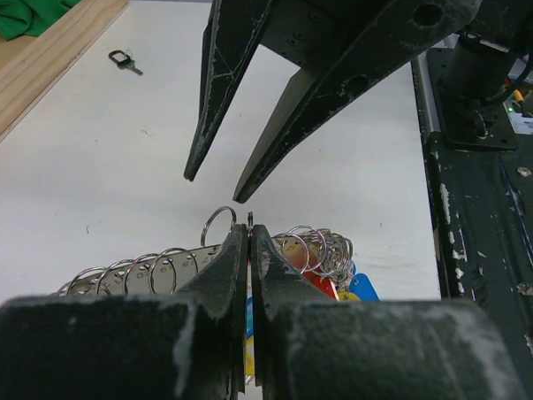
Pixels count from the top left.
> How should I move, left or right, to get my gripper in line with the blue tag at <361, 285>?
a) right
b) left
a) right
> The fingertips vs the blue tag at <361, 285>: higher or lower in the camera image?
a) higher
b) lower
a) higher
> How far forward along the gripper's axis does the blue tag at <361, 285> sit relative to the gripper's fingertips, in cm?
1.8 centimetres.
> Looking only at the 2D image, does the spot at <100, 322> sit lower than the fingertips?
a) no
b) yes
b) yes
